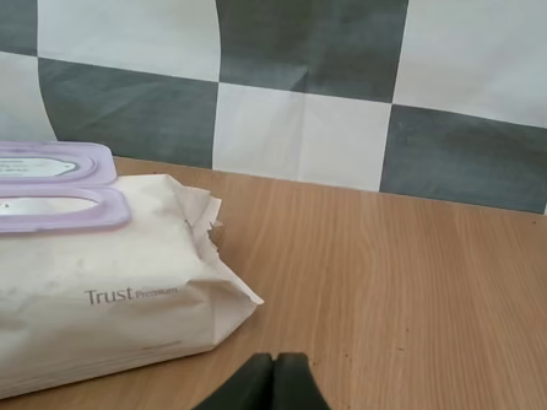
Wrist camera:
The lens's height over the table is 0.213 m.
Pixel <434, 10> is 0.155 m above the table.
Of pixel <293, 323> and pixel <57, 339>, pixel <57, 339> is higher.
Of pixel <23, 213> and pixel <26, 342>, pixel <23, 213> is higher.
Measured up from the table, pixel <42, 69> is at 0.071 m.
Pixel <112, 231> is 0.069 m above the table.
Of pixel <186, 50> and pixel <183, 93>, pixel <186, 50> is higher.
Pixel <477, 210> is 0.000 m above the table.
